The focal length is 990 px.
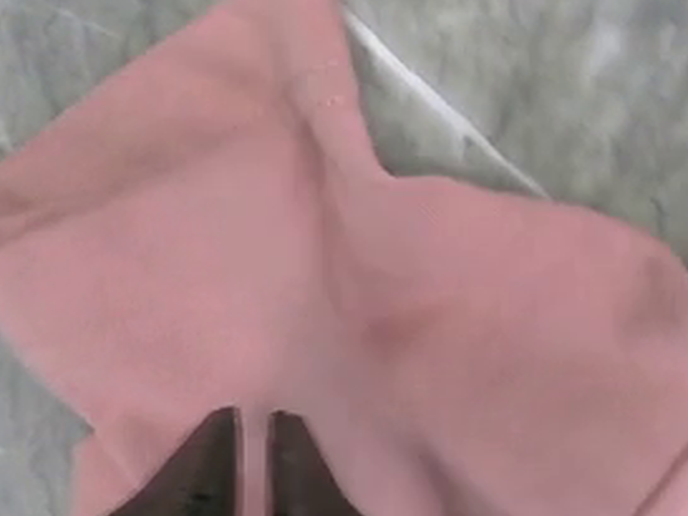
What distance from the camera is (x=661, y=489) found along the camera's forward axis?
0.18 m

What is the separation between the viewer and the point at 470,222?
17.2 cm

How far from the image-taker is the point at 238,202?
0.17m

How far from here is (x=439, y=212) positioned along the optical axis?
171 mm

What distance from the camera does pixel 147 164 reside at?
0.565 ft

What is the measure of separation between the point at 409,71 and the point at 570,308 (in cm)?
4.9

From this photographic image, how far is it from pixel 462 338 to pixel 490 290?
1.1 centimetres

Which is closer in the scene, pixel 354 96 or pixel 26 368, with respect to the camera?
pixel 354 96

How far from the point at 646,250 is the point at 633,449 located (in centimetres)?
3.8

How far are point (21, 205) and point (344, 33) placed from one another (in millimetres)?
65

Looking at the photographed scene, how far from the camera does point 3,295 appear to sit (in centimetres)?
18.1

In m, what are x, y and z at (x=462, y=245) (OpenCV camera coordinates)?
(0.020, -0.002, 0.173)

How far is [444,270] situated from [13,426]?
103 millimetres

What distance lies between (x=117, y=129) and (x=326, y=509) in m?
0.10

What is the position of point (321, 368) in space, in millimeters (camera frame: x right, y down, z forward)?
(-4, 21, 184)

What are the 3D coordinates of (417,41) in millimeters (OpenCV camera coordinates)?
(12, -36, 167)

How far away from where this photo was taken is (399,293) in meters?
0.18

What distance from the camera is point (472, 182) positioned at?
0.18 meters

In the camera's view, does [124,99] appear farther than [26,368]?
No

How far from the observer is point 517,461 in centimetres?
18.6
